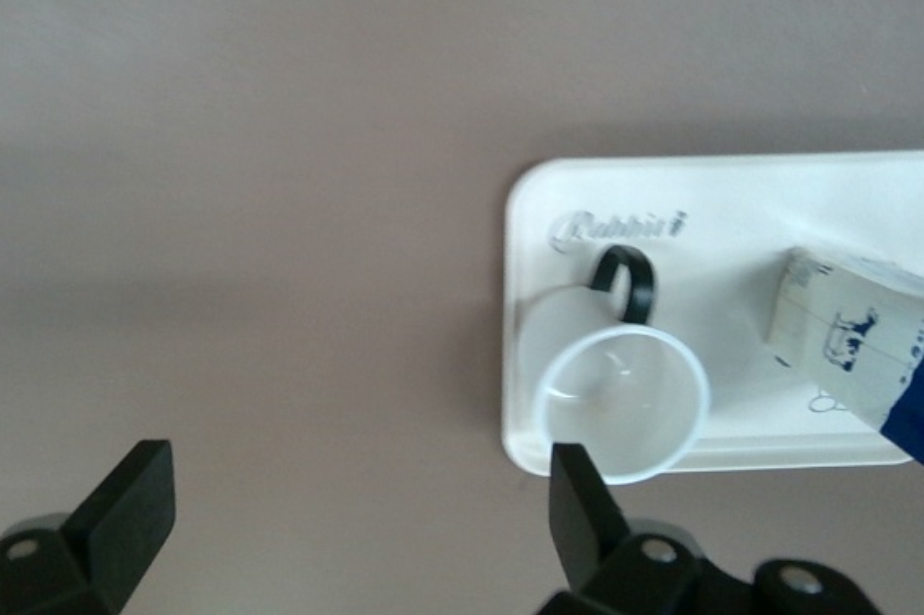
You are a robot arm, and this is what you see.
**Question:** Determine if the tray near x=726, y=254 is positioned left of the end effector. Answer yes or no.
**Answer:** No

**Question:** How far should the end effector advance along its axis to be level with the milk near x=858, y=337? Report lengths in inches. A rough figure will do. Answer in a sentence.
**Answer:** Along the tool axis, the milk near x=858, y=337 sits beyond the tool tip by 7 inches.

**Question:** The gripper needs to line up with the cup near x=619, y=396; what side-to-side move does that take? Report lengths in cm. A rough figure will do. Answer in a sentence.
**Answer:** To be in line with the cup near x=619, y=396, the fingertips should slide 16 centimeters right.

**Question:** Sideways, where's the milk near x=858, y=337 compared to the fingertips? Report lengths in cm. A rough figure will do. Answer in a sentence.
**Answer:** I need to move sideways to line up with the milk near x=858, y=337, and the move is 26 centimeters right.

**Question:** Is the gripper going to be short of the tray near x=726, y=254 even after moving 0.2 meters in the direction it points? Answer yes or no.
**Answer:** Yes

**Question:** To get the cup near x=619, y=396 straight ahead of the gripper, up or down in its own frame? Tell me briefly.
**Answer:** It's down.

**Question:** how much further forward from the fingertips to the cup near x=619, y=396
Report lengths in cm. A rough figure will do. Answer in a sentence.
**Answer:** For the fingertips to be even with the cup near x=619, y=396, the arm must advance 26 centimeters.

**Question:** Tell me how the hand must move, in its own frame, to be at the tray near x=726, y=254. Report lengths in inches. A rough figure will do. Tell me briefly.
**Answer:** It's 9 inches right, 1 inch up and 10 inches forward.

